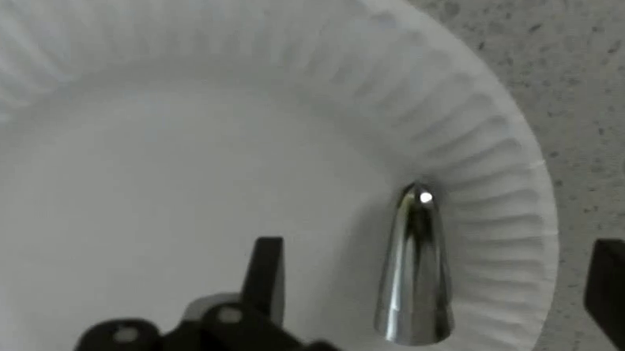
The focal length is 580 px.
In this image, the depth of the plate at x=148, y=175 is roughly 181mm.
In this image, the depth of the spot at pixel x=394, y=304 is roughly 189mm.
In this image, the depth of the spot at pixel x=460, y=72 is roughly 157mm.
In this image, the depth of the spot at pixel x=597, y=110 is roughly 175mm.
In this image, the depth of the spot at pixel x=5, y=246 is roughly 192mm.
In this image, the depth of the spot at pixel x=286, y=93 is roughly 167mm.
